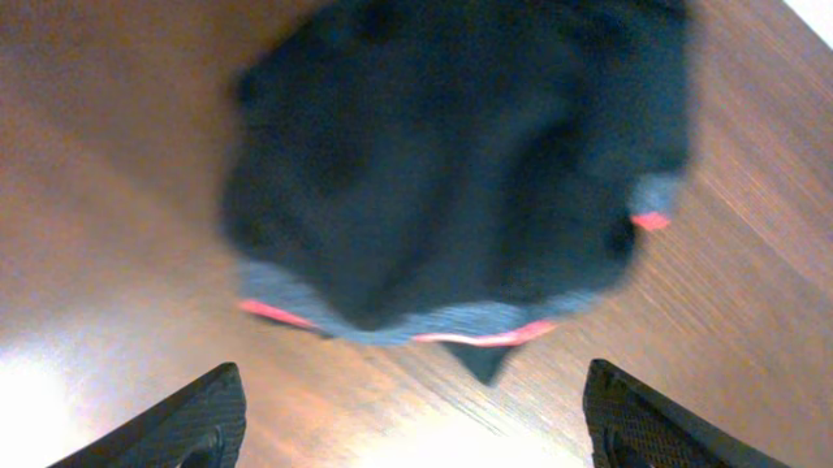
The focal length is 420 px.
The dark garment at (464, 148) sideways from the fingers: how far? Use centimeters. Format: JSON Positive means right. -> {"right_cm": 2.1}
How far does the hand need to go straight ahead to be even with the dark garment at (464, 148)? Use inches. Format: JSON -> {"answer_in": 4.6}
